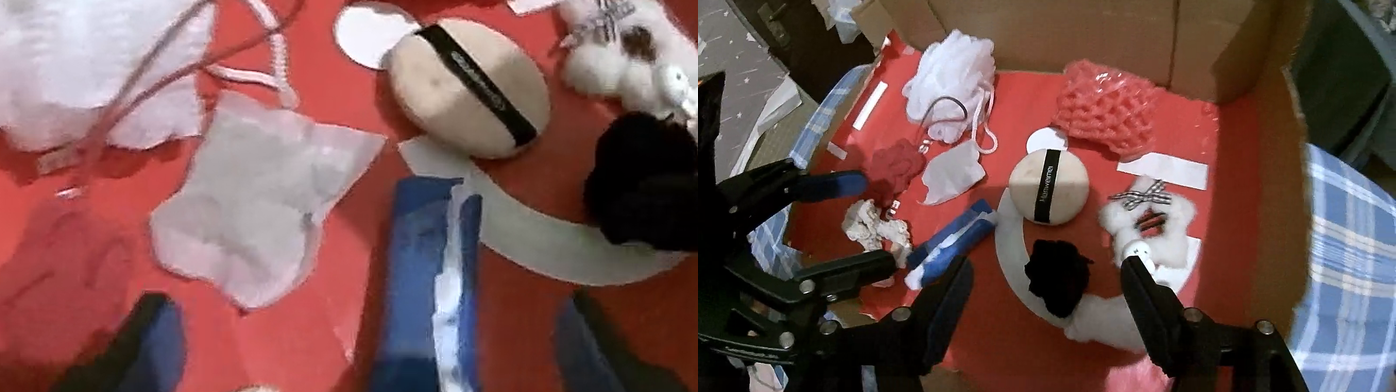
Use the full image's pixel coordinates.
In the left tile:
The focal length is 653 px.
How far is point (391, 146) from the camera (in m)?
0.207
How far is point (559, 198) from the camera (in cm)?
20.5
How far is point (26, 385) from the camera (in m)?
0.131
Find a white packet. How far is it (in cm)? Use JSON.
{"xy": [261, 191], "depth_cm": 18.1}
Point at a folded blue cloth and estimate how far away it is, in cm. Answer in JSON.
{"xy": [418, 320], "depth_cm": 16.3}
